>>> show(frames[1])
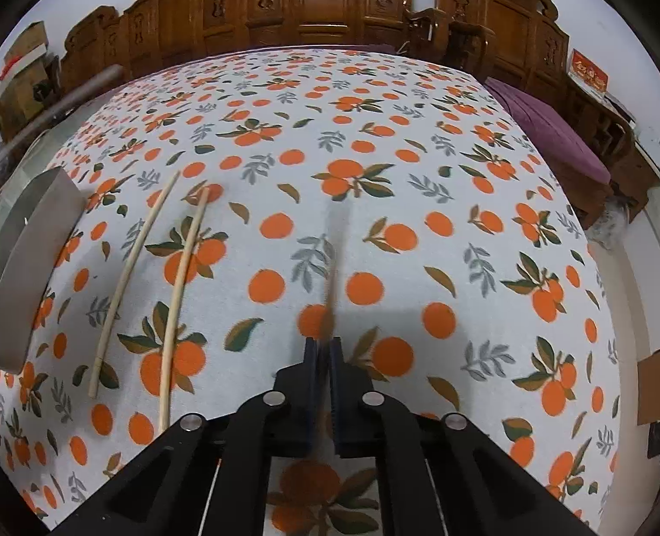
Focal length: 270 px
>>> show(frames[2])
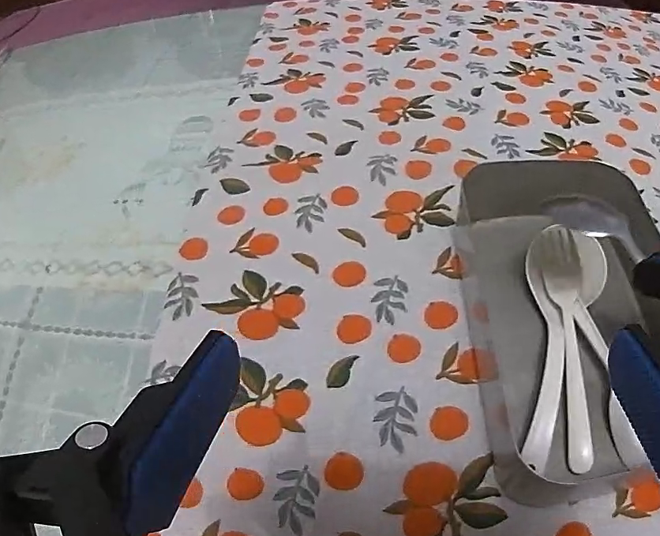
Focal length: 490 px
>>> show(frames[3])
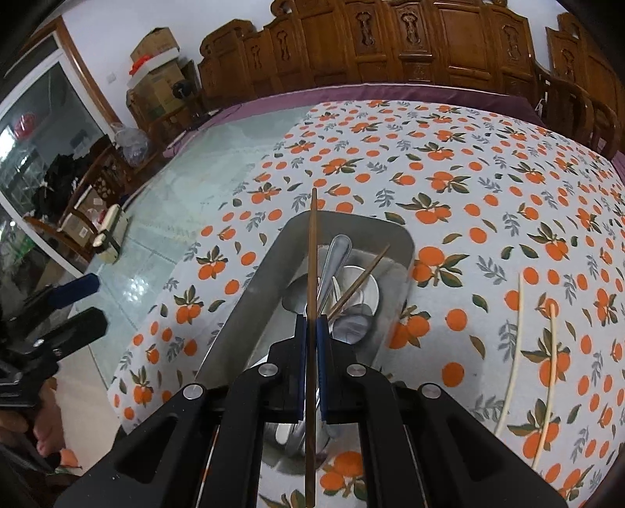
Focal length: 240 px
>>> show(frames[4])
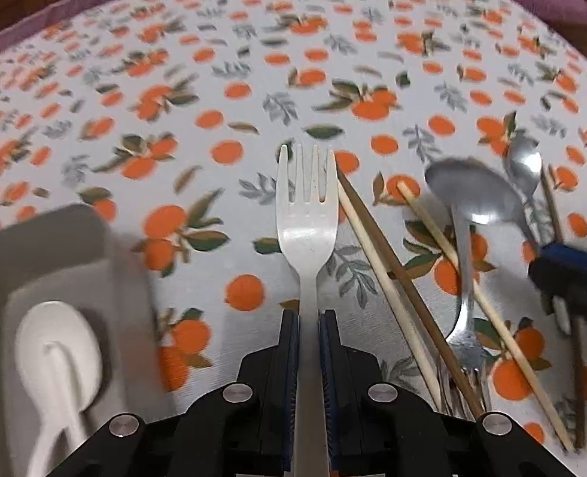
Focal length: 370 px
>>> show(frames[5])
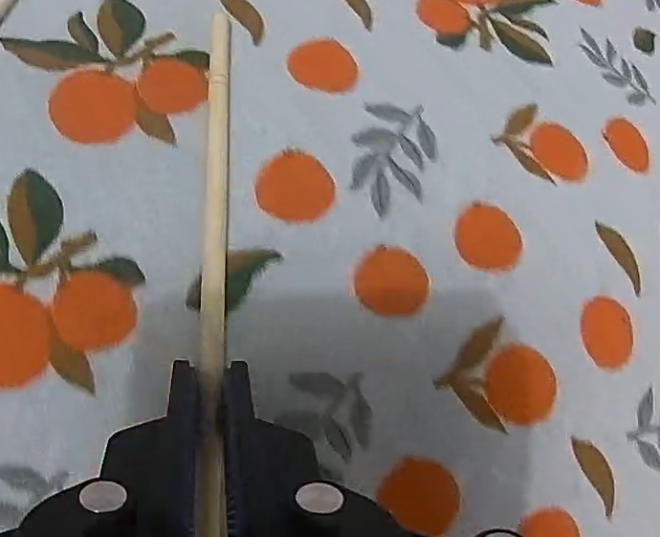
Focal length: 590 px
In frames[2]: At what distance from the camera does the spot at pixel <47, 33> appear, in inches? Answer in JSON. {"value_in": 39.5}
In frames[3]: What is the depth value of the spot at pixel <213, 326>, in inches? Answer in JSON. {"value_in": 10.0}
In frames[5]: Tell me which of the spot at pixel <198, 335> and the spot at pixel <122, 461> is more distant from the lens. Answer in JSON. {"value": "spot at pixel <198, 335>"}
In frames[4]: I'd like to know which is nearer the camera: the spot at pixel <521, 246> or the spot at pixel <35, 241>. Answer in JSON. {"value": "spot at pixel <35, 241>"}
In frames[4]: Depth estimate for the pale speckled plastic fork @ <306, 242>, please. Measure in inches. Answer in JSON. {"value_in": 6.1}
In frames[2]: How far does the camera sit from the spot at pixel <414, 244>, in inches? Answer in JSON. {"value_in": 13.2}
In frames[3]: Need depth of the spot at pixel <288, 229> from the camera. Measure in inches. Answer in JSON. {"value_in": 9.1}
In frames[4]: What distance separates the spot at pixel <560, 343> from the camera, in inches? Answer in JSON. {"value_in": 6.5}
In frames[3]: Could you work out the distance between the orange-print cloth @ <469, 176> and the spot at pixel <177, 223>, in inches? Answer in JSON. {"value_in": 20.3}
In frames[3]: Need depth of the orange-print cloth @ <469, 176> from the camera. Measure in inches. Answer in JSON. {"value_in": 10.4}
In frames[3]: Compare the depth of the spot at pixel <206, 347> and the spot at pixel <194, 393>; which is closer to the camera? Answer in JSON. {"value": "spot at pixel <194, 393>"}
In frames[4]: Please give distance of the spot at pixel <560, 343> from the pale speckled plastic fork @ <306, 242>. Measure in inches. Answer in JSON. {"value_in": 6.3}
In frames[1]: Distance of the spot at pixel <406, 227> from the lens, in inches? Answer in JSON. {"value_in": 6.7}
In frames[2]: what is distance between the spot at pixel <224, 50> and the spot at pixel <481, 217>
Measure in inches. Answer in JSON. {"value_in": 15.9}
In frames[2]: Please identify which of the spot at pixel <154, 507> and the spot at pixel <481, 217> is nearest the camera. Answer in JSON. {"value": "spot at pixel <154, 507>"}
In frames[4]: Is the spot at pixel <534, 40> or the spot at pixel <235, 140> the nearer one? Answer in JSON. {"value": "spot at pixel <235, 140>"}
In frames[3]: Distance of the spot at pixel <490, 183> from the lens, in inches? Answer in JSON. {"value_in": 9.7}
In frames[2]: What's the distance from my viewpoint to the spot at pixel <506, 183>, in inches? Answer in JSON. {"value_in": 12.2}
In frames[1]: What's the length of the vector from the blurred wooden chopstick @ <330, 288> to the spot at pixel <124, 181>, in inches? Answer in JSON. {"value_in": 9.3}
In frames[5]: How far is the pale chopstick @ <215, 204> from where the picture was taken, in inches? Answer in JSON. {"value_in": 5.7}
